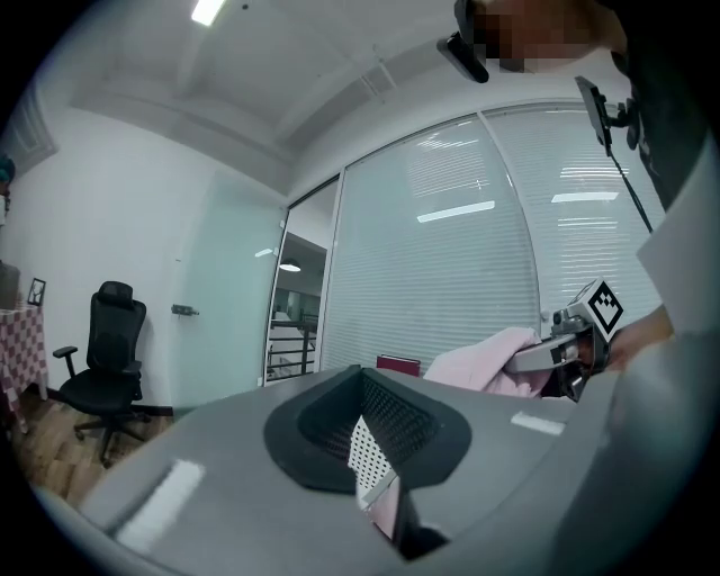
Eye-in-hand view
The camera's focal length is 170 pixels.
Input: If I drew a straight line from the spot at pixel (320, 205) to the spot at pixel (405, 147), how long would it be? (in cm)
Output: 164.0cm
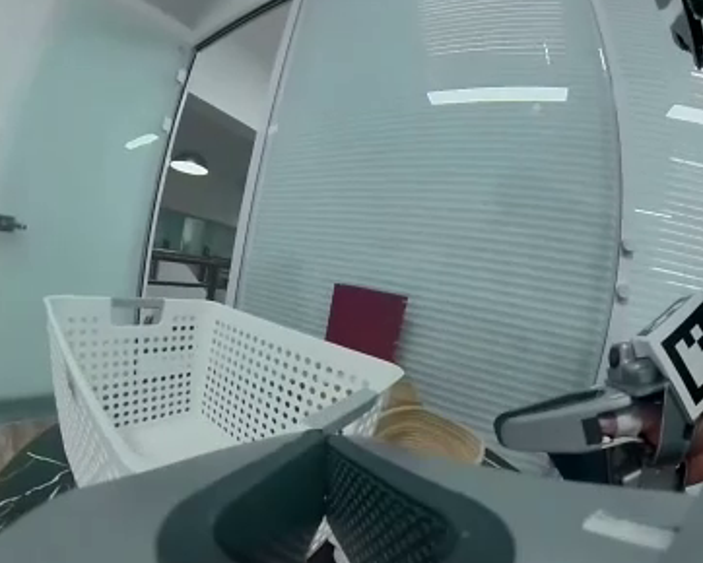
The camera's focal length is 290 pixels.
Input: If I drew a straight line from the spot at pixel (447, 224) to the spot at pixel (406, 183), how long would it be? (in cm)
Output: 16.4cm
